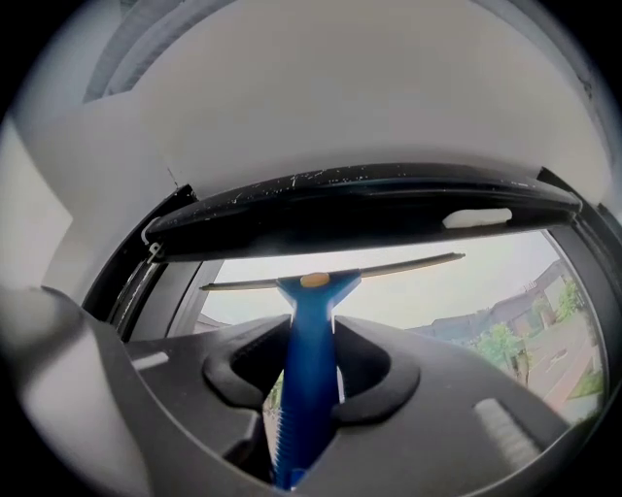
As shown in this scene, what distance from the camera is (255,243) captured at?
0.11 m

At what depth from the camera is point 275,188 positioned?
0.355 feet

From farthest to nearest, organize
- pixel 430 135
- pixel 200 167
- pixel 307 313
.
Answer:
1. pixel 200 167
2. pixel 430 135
3. pixel 307 313

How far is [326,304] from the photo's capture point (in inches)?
4.06

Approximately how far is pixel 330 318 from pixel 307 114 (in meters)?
0.23

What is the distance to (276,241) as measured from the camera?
11.0 centimetres

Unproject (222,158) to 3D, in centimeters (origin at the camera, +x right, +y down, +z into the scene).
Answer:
(-15.2, -14.6, 19.9)

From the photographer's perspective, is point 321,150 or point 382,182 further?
point 321,150

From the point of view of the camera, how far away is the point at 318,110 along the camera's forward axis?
150 millimetres

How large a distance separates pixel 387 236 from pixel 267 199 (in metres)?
0.09

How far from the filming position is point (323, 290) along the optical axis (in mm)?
113

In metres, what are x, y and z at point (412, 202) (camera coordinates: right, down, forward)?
(0.073, -0.033, 0.095)

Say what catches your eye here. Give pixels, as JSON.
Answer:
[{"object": "window glass", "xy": [486, 281]}]

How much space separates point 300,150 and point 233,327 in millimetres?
223

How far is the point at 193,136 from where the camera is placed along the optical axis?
16.6 cm

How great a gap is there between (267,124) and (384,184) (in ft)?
0.60

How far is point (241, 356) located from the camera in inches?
2.09

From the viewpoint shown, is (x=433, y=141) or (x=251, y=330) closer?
(x=251, y=330)
